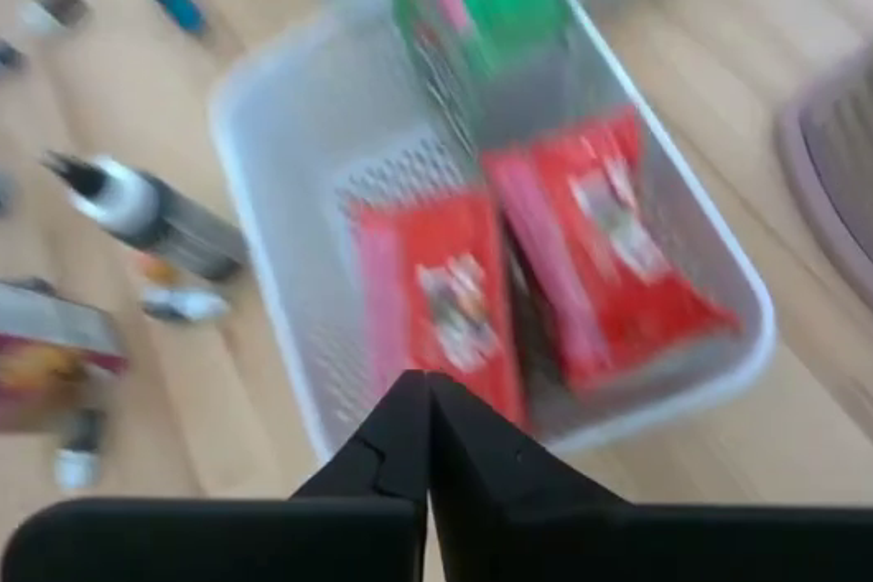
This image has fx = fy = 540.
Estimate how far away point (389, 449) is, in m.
0.071
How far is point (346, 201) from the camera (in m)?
0.294
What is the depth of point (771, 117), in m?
0.250
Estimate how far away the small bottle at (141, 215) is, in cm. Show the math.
Physical size ≈ 3.3 cm
Endpoints: (125, 243), (161, 182)
Size in pixels = sqrt((161 - 125)^2 + (243 - 182)^2) = 71 px
Distance = focal length * physical size / size in pixels = 540 * 3.3 / 71 = 25.1 cm
